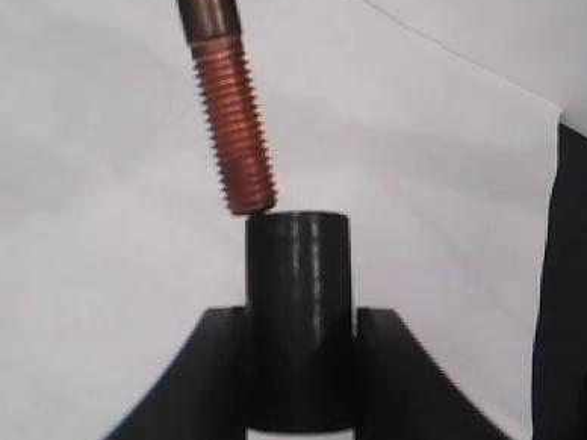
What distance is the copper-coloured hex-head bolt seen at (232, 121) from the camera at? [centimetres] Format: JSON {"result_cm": 12}
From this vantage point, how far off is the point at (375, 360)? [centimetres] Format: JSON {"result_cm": 10}
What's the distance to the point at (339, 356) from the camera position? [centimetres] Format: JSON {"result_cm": 12}
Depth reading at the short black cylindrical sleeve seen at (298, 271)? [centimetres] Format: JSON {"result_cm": 12}
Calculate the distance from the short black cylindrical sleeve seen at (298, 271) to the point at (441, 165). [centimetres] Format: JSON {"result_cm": 49}
